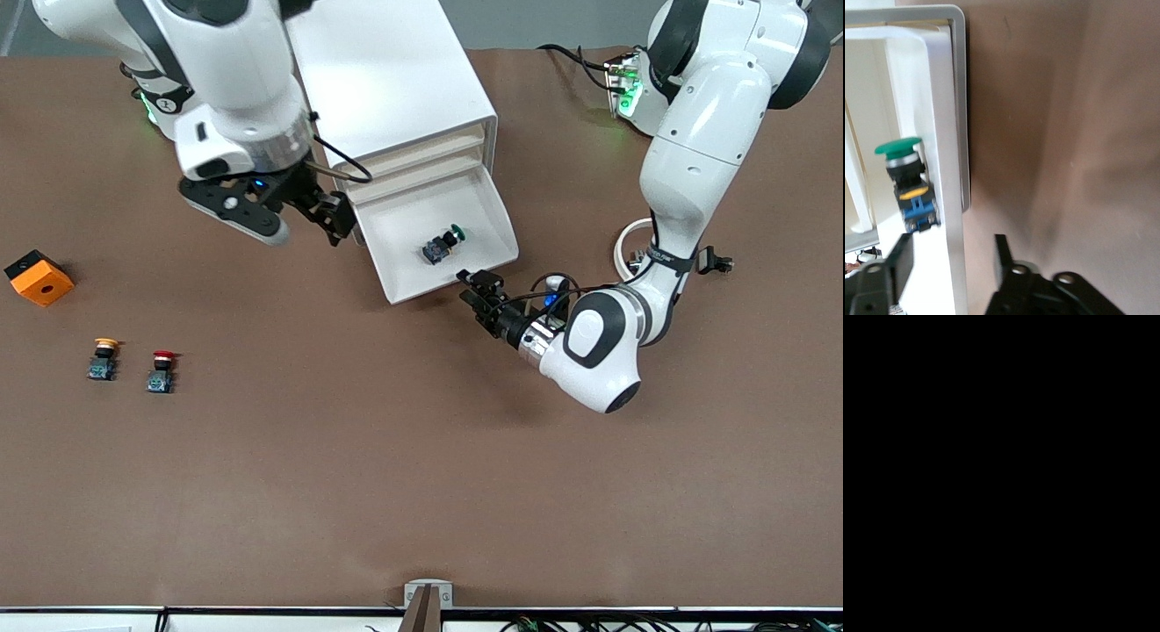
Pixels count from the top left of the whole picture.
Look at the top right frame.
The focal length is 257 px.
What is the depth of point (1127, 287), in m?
0.151
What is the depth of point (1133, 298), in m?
0.149
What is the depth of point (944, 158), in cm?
14.0
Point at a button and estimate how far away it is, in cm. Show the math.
Location: (908, 186)
Edges: (896, 140), (920, 231)
Size in pixels = √((920 - 896)² + (231 - 140)²) = 94 px
Actual size ≈ 7.7 cm
Depth = focal length · actual size / size in pixels = 257 · 7.7 / 94 = 21.1 cm
